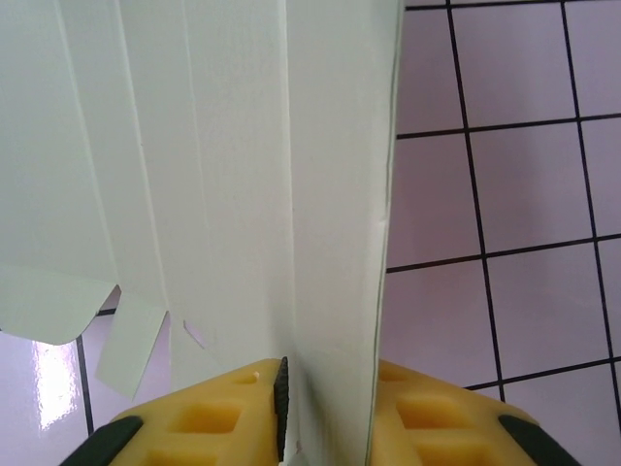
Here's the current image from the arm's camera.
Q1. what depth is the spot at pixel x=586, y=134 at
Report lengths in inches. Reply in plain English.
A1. Looking through the camera, the spot at pixel x=586, y=134 is about 12.3 inches away.

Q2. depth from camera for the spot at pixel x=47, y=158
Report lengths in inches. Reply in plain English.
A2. The spot at pixel x=47, y=158 appears at a camera distance of 7.1 inches.

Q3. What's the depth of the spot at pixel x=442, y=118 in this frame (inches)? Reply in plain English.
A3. The spot at pixel x=442, y=118 has a depth from the camera of 11.7 inches.

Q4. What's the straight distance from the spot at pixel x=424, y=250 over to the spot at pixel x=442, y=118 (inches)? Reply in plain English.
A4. The distance from the spot at pixel x=424, y=250 to the spot at pixel x=442, y=118 is 4.1 inches.

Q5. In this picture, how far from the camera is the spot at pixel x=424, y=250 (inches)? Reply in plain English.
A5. The depth of the spot at pixel x=424, y=250 is 11.5 inches.

